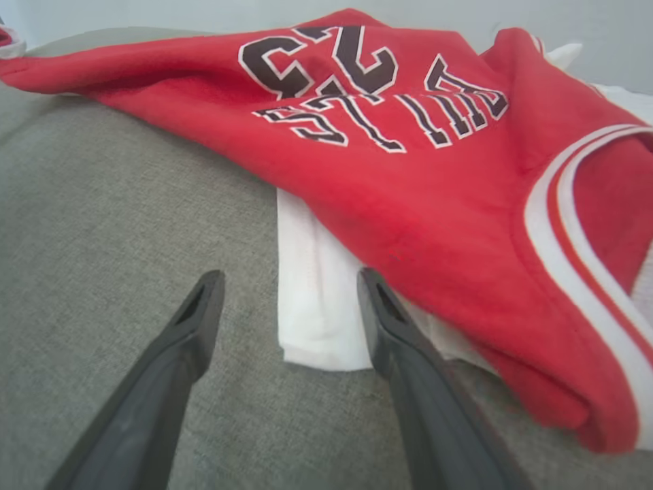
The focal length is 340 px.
(1) distance the spot at (x=135, y=259) and the spot at (x=281, y=175)
Answer in cm. A rough figure will do.
Solution: 8 centimetres
(2) Which object has the greater depth, the spot at (x=281, y=175) or the spot at (x=66, y=170)?
Solution: The spot at (x=66, y=170), I'd say.
(3) How far are the spot at (x=451, y=154) and the spot at (x=66, y=170) from each other? Answer in cm. A rough figure will do.
Solution: Estimated: 21 centimetres.
(4) what depth is the spot at (x=451, y=154) at
Answer in cm. A rough figure will do.
Solution: Roughly 16 centimetres.
(5) Is it the spot at (x=575, y=121) or the spot at (x=207, y=313) that's closer to the camera?
Solution: The spot at (x=207, y=313) is closer.
(6) What's the camera's distance to the spot at (x=135, y=259)? Answer in cm. A rough figure will do.
Solution: 15 centimetres, roughly.
(7) How far does the camera sit from the spot at (x=3, y=97)? Answer in cm. A rough figure will do.
Solution: Its depth is about 26 centimetres.
